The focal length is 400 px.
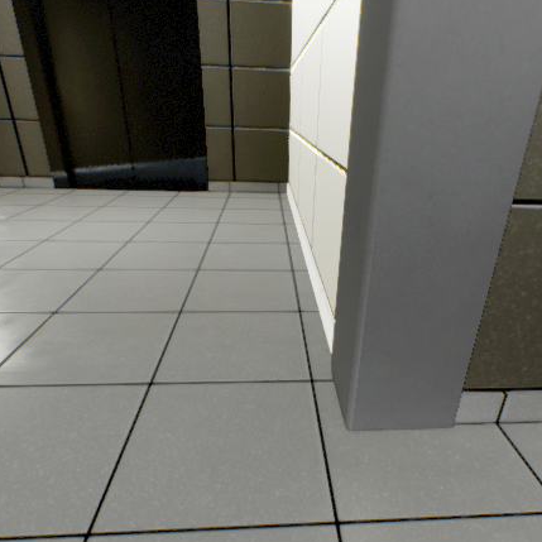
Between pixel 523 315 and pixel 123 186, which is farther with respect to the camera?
pixel 123 186

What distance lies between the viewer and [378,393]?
99 centimetres

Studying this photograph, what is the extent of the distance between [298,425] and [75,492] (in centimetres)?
54

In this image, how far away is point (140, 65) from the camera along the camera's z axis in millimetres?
4066

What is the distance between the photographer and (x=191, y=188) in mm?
4382

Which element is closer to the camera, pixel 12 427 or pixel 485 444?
pixel 485 444

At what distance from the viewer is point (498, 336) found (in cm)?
97

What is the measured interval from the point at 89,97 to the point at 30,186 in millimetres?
1040

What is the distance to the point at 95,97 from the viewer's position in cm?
416

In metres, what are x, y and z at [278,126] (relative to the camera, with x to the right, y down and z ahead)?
(0.09, -1.37, 4.13)

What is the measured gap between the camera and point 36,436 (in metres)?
1.04

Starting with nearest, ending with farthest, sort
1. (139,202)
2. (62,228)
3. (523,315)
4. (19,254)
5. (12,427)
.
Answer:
(523,315) → (12,427) → (19,254) → (62,228) → (139,202)

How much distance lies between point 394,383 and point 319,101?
1403 mm

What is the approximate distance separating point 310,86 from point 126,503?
7.04 feet

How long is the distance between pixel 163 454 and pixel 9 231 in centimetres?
244

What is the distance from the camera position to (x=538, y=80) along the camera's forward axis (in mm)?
752

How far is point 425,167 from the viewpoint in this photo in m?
0.80

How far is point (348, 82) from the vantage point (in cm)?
125

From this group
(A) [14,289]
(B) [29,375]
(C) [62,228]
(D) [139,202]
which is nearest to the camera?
(B) [29,375]

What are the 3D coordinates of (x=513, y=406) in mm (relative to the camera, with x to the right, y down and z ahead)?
(669, 373, 1031)

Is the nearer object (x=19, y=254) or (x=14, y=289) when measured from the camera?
(x=14, y=289)

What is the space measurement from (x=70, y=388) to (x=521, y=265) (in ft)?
4.20

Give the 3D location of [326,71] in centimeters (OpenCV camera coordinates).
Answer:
(23, -78, 169)
